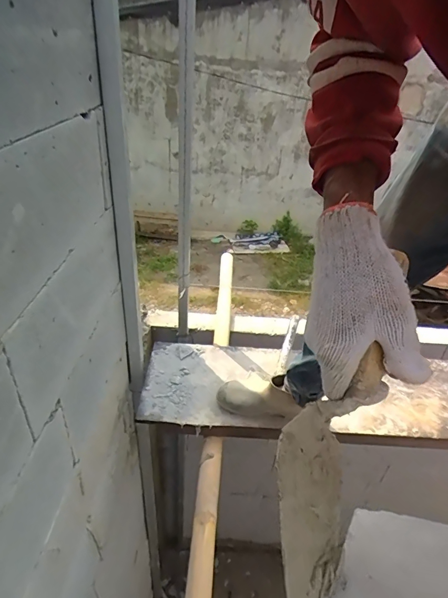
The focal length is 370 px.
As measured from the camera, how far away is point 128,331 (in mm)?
1010

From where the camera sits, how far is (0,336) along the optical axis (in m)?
0.450

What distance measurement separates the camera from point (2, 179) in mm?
424

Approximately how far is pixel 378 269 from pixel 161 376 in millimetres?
889

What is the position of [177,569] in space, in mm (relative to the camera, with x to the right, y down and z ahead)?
(-279, 1624, 2230)

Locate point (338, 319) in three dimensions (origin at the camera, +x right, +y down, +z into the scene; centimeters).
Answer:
(8.8, 1.6, 28.5)

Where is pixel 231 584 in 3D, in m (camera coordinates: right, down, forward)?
(0.044, 1.647, 2.149)

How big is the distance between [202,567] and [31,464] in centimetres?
45.1

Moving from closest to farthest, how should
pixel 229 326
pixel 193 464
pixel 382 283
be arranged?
pixel 382 283 < pixel 229 326 < pixel 193 464

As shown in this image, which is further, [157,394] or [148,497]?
[148,497]

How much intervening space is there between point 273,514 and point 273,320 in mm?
1275

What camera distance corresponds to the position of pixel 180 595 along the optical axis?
213.8 cm

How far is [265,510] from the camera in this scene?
2084 millimetres

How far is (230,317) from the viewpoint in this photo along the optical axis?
4.625 feet

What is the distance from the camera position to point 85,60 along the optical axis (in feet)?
1.918

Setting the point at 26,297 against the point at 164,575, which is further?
the point at 164,575

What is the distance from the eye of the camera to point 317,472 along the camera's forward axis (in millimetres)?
316

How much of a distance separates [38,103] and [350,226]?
1.359 feet

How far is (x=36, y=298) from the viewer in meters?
0.523

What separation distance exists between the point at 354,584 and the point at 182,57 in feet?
3.137

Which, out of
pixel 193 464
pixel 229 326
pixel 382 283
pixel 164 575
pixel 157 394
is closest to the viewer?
pixel 382 283

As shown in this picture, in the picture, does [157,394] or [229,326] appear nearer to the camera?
[157,394]

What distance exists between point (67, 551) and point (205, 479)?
326mm
